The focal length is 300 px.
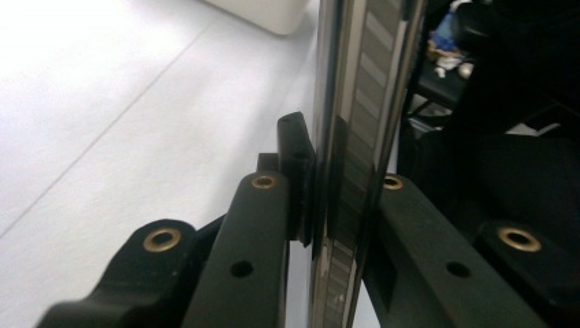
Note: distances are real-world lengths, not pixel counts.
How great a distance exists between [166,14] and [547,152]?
37.1cm

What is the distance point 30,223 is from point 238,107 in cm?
14.3

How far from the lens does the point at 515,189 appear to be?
0.855 ft

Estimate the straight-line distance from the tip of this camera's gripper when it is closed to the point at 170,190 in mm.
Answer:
106

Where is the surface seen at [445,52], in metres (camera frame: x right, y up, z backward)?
(0.423, 0.305, -0.805)

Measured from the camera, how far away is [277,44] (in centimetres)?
29.1

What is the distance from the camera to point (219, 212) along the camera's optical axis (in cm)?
18.0

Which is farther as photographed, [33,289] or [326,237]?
[33,289]

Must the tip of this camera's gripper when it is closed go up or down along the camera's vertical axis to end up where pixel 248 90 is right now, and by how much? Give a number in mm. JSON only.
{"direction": "up", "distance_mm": 56}

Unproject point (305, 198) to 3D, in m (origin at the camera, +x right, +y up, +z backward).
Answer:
(0.005, -0.011, -0.092)

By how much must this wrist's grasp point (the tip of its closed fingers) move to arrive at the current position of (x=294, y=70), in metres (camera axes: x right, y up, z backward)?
(0.000, 0.083, -0.170)

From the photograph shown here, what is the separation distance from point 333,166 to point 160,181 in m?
0.142

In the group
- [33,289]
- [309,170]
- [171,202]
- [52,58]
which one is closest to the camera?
[309,170]

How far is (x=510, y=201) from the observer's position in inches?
10.04

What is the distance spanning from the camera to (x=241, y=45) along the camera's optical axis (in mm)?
273

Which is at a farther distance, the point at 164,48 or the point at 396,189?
the point at 164,48

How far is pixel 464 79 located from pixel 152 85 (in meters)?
0.840

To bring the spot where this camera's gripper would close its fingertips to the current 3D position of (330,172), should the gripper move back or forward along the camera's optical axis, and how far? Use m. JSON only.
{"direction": "back", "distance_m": 0.039}

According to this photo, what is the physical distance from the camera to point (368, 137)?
6.4 cm

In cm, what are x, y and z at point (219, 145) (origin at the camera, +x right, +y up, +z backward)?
(-4.9, 1.3, -20.6)

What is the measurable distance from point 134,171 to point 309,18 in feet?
0.856

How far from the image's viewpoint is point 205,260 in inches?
2.75

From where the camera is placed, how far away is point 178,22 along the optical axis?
264 millimetres

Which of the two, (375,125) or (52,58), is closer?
(375,125)

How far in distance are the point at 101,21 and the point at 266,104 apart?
147 millimetres

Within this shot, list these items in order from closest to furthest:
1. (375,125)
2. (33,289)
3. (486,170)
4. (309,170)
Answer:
(375,125) < (309,170) < (33,289) < (486,170)

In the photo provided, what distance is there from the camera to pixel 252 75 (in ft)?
0.837
